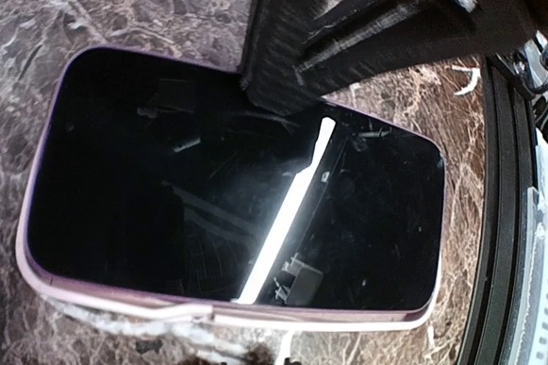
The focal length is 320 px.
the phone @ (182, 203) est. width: 7.2 centimetres
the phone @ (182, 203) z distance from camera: 9.5 centimetres
